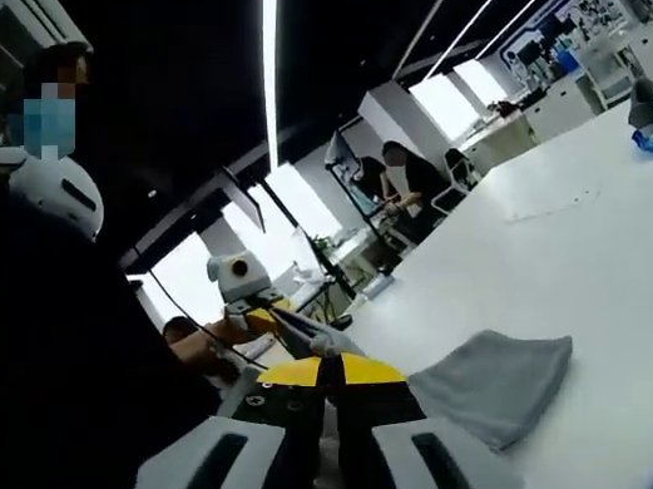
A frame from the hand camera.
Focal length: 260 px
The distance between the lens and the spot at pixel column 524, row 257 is 0.41 meters.
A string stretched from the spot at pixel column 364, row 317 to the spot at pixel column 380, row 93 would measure 4.54 meters.
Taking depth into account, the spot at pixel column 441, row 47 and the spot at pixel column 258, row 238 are 5.41 meters apart.
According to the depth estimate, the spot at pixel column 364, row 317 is 0.77 meters from the camera.
